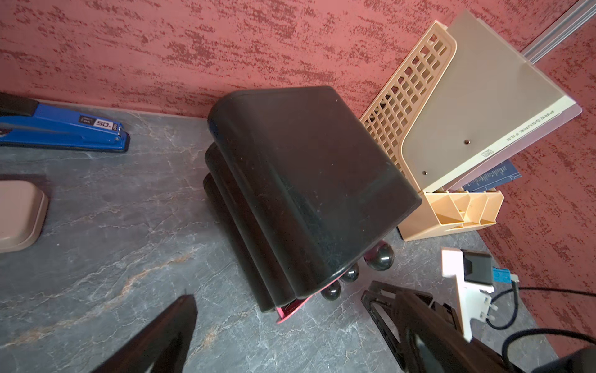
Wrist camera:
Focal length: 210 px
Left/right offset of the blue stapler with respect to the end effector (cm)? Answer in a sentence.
For the fingers to line up with the blue stapler, the hand should shift 28.7 cm left.

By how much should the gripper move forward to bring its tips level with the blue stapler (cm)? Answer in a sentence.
Moving straight along its axis, the tool tip reaches the level of the blue stapler after 22.8 cm.

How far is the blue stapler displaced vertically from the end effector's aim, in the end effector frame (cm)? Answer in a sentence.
In the gripper frame, the vertical correction needed to align with the blue stapler is 1.5 cm up.

